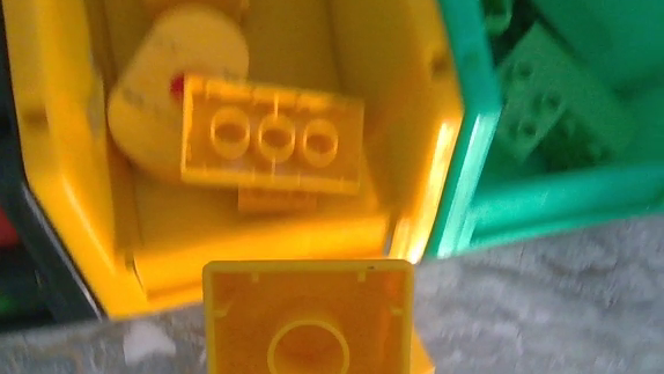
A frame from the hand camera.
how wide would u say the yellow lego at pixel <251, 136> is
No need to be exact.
3 cm

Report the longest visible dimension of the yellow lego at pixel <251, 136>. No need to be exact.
6 cm

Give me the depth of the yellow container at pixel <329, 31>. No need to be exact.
21 cm

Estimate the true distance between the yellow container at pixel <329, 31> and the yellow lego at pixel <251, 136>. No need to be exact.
8 cm

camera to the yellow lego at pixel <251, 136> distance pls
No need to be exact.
16 cm

